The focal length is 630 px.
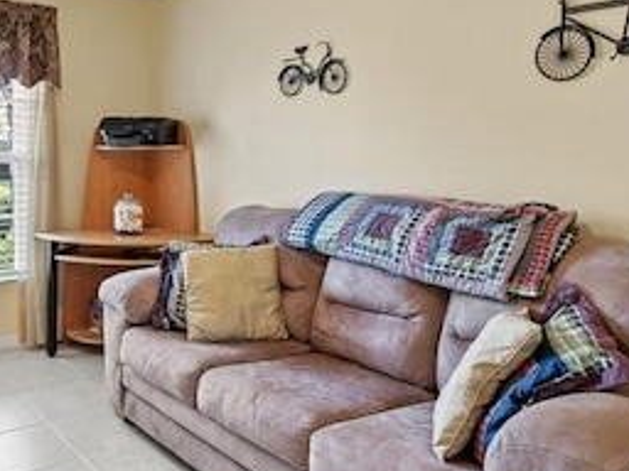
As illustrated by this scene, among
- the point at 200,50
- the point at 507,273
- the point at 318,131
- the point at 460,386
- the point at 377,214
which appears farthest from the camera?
the point at 200,50

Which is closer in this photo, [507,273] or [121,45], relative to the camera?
[507,273]

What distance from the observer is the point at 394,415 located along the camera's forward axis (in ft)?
7.19

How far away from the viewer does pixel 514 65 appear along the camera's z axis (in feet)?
8.68

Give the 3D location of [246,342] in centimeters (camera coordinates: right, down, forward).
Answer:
(-32, 45, 282)

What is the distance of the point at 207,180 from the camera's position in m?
4.10

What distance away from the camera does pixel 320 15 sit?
3297mm

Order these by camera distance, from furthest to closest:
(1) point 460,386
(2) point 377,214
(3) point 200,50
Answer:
(3) point 200,50, (2) point 377,214, (1) point 460,386

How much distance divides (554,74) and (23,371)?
3.08 m

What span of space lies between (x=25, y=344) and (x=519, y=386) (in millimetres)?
3170

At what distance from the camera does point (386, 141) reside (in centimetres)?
310

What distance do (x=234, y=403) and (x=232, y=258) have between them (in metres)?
0.79

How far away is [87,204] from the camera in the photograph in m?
4.19

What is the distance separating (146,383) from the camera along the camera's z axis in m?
2.79

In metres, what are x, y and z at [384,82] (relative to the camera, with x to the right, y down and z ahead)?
(0.29, -0.74, 3.07)

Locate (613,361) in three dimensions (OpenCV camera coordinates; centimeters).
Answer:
(70, 30, 187)

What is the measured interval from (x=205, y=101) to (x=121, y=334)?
1785 mm

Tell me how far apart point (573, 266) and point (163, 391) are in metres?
1.58

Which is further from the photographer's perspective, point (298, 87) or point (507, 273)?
point (298, 87)

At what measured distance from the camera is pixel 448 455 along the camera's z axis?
1.91 m

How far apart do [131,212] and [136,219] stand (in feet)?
0.19

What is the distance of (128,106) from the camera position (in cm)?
435

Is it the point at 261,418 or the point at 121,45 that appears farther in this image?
the point at 121,45
